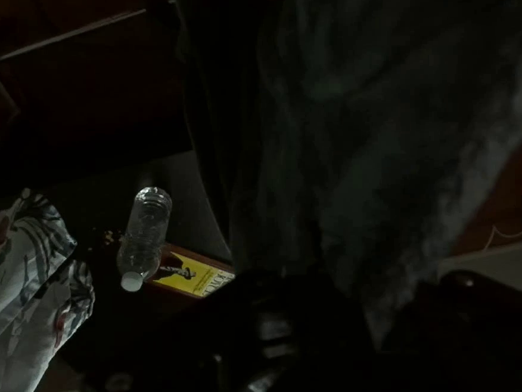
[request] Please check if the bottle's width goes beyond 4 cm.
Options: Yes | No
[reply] Yes
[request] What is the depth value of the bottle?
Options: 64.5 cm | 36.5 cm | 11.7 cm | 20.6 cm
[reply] 64.5 cm
